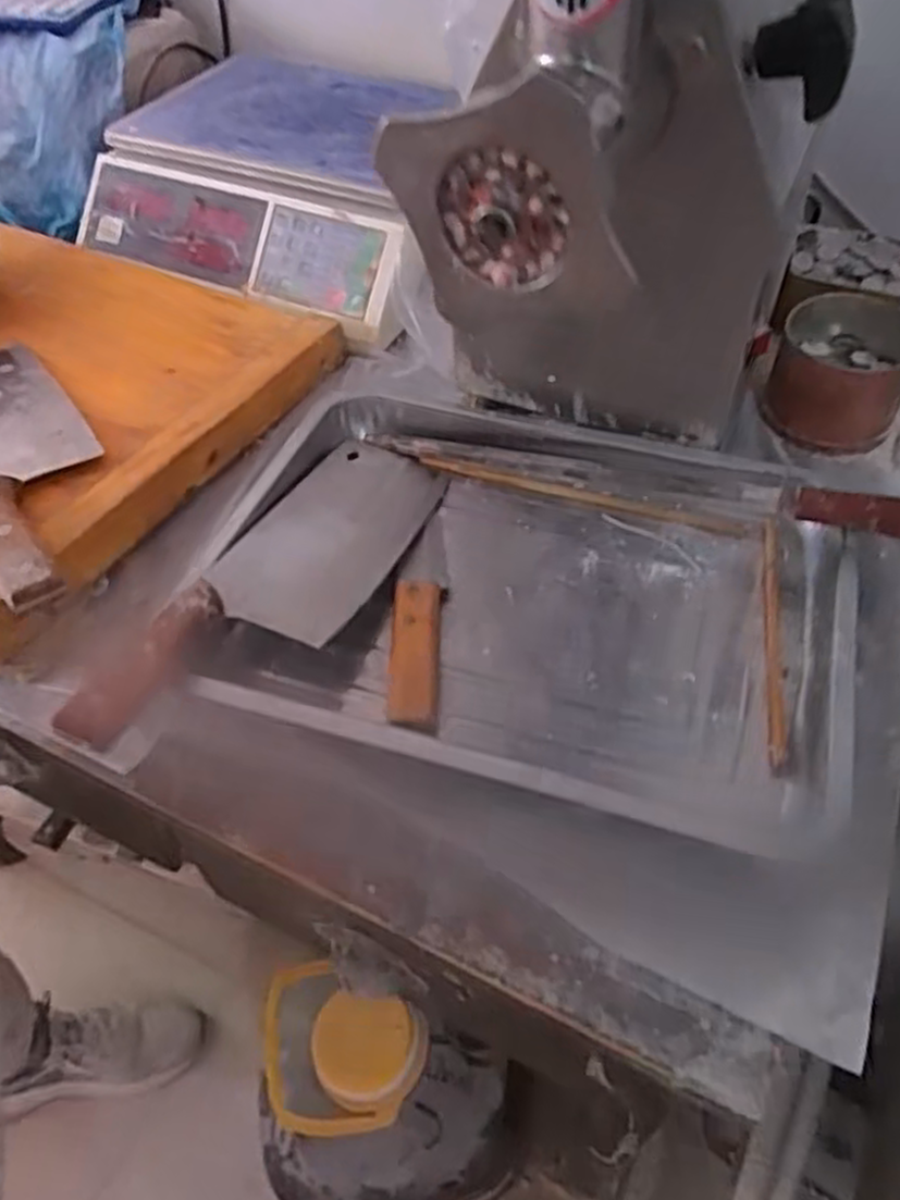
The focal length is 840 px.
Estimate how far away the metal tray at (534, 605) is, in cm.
52.4
